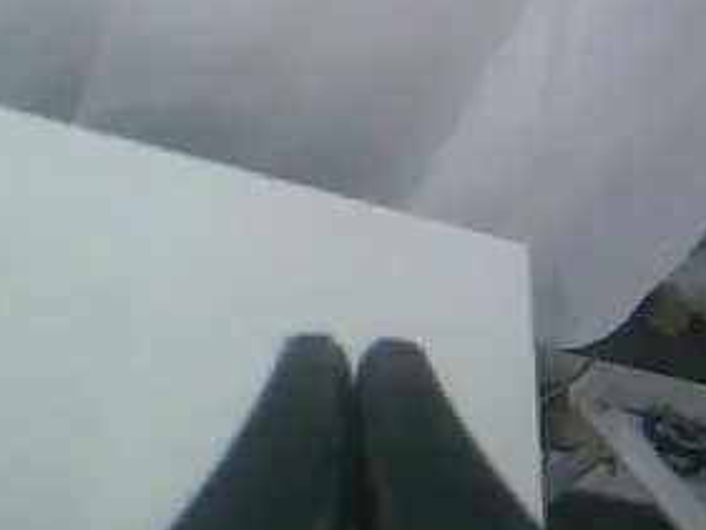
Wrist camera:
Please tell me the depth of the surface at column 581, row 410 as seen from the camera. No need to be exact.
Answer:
1.36 metres
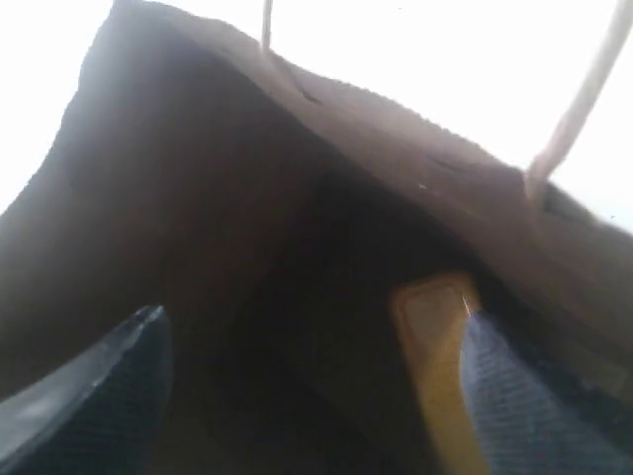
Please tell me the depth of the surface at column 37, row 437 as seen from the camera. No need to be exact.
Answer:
0.07 metres
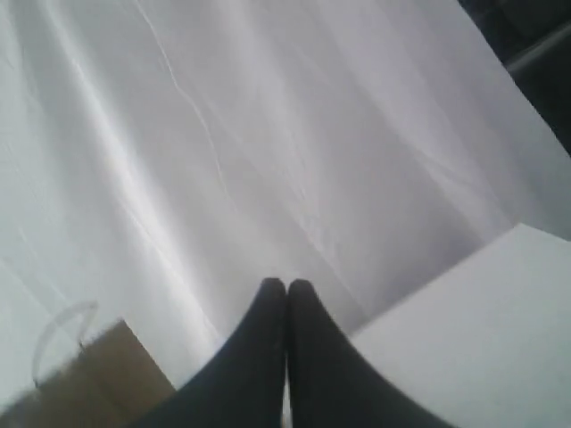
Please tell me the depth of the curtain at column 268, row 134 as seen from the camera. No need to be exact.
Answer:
0.77 metres
